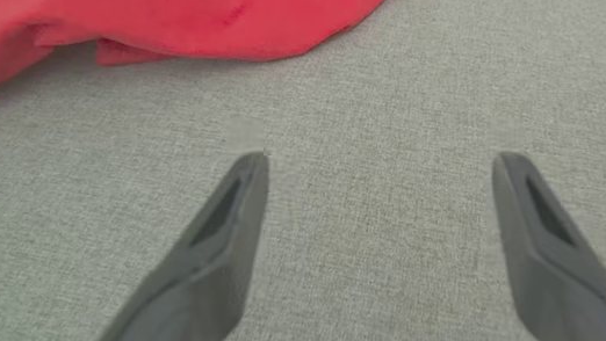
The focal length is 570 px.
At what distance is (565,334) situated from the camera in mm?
73

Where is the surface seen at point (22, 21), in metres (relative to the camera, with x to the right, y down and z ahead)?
(-0.114, -0.061, 0.241)

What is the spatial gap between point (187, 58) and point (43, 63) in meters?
0.071

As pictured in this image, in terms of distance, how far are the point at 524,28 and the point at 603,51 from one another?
4.5 centimetres

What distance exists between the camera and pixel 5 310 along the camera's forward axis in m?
0.212

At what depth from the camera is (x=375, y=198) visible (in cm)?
22.9

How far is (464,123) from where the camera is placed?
25.3cm

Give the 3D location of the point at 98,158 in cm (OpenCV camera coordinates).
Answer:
(-8.5, -0.6, 25.0)

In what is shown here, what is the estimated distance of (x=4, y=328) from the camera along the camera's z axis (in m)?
0.208

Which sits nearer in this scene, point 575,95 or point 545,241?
point 545,241

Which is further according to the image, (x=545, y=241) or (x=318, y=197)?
(x=318, y=197)

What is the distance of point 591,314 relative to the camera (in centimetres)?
6.9

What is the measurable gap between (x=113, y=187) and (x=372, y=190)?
0.103 meters

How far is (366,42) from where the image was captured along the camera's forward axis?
11.69 inches

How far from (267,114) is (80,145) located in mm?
80

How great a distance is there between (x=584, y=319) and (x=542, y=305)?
10mm

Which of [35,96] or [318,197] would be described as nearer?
[318,197]

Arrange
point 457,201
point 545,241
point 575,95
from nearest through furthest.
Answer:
point 545,241
point 457,201
point 575,95

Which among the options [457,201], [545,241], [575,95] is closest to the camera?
[545,241]

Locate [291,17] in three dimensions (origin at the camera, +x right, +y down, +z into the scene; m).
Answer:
(-0.006, -0.077, 0.285)

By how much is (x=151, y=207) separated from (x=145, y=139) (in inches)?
1.46

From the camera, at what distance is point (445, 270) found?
0.683 feet

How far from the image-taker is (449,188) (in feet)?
0.757
